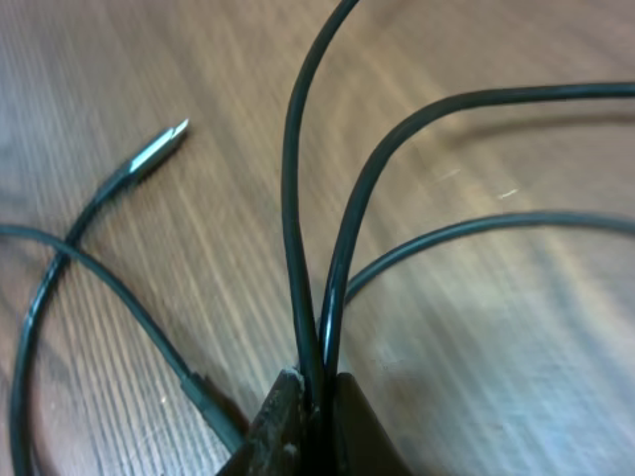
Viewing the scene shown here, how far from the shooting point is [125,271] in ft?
0.53

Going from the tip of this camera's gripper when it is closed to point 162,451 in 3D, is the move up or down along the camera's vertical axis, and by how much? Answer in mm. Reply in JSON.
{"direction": "down", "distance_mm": 32}

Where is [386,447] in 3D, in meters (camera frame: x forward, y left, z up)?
(0.062, -0.010, -0.031)

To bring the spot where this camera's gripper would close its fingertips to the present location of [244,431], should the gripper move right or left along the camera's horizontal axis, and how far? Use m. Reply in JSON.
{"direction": "left", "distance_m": 0.025}

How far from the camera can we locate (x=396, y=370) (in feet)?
0.42

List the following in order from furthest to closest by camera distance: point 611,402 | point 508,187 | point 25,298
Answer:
point 25,298
point 508,187
point 611,402

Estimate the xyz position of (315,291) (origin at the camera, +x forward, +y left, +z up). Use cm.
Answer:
(14.1, 0.1, -1.8)

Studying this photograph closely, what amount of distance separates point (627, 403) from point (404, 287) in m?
0.07

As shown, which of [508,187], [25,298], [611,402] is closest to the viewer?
[611,402]

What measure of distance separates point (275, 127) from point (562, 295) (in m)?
0.12

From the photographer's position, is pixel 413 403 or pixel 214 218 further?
pixel 214 218

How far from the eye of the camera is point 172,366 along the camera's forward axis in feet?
0.47

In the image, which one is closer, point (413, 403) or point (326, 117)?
point (413, 403)

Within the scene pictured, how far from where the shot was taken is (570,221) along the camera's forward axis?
0.431 ft

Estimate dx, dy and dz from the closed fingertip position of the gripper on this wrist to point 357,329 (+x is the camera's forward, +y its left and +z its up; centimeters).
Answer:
(3.9, -1.0, 0.6)

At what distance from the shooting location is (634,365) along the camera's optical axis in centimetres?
11.4

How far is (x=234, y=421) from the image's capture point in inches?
5.19

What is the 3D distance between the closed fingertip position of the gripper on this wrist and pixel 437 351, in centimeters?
4.6

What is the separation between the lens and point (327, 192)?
0.15 metres

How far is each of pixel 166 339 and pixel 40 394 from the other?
4.9 centimetres

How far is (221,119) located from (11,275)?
0.10 metres

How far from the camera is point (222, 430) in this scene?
0.424 feet

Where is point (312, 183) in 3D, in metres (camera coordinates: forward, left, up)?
(0.157, 0.002, 0.020)

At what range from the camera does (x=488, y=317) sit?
12.7 cm

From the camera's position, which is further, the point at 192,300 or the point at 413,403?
the point at 192,300

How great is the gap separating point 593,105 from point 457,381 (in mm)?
105

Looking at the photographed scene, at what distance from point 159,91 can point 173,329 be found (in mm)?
106
